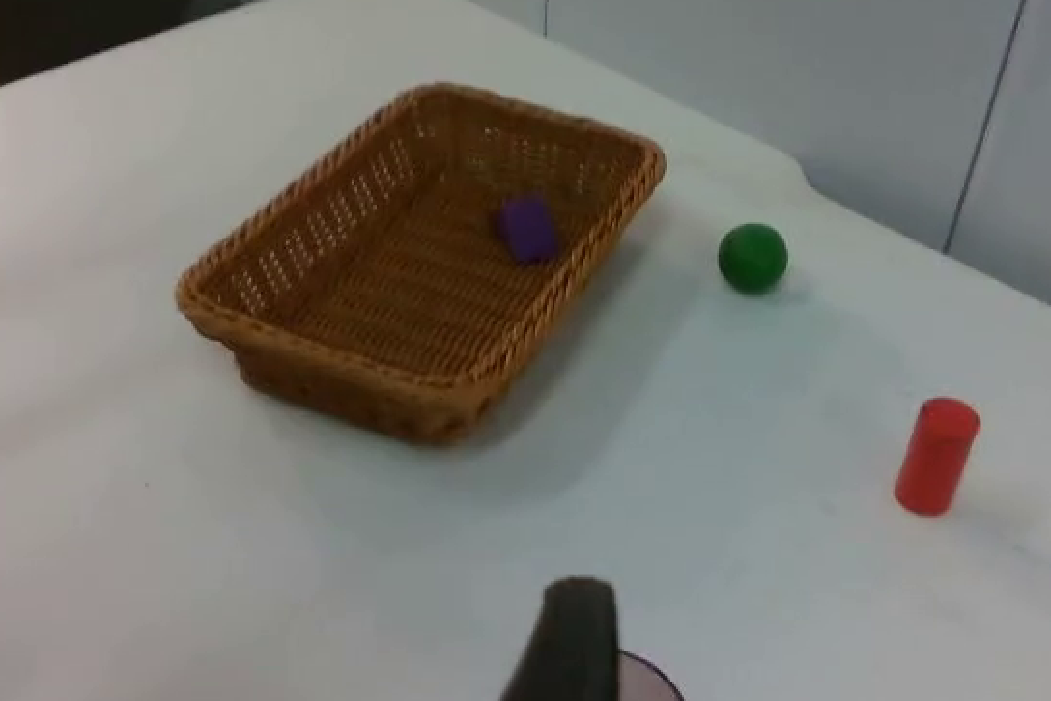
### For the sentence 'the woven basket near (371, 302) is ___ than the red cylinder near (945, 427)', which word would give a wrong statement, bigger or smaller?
smaller

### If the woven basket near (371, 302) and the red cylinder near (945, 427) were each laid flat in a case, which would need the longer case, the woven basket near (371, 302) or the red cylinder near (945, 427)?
the woven basket

